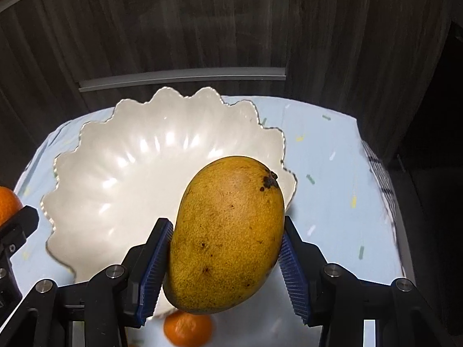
The breadth of the speckled mango is about 1.8in.
The camera is separated from the light blue cloth by 10.5in.
Along the camera's viewing axis, the speckled mango is 3.6in out.
